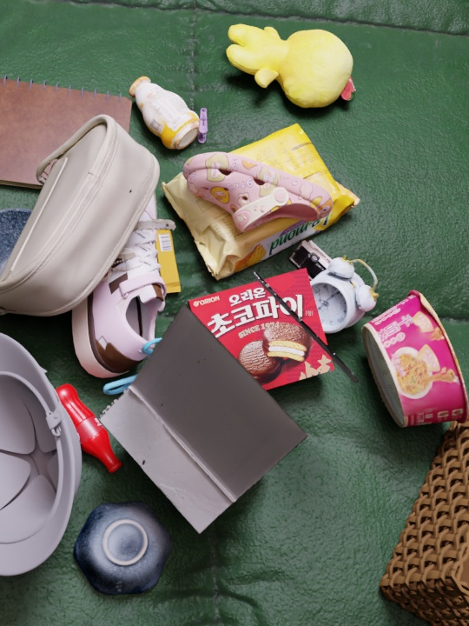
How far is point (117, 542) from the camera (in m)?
0.88
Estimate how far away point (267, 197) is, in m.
0.97
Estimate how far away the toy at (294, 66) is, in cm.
118.3
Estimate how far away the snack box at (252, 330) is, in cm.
100.5
